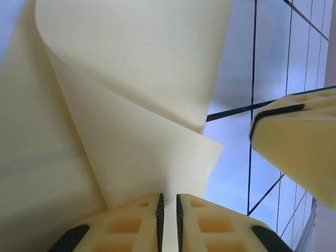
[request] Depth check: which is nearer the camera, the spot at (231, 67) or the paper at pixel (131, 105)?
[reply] The paper at pixel (131, 105).
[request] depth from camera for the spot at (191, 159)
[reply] Around 11.4 cm.
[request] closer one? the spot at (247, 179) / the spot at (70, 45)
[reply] The spot at (70, 45).
